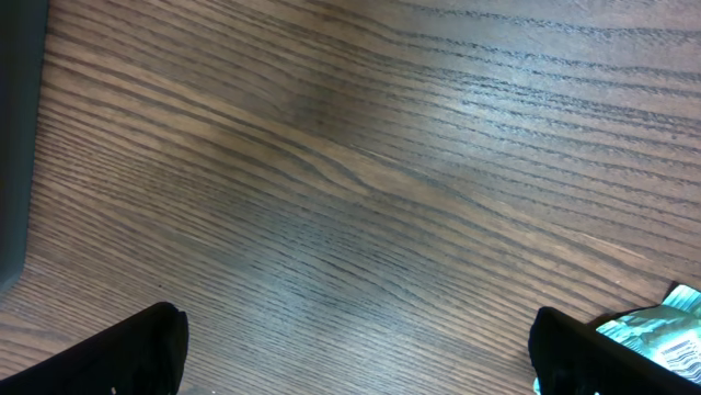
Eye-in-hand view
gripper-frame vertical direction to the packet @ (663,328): Down.
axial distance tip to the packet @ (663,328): 5.1 cm.
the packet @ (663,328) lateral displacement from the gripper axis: 14.7 cm right.
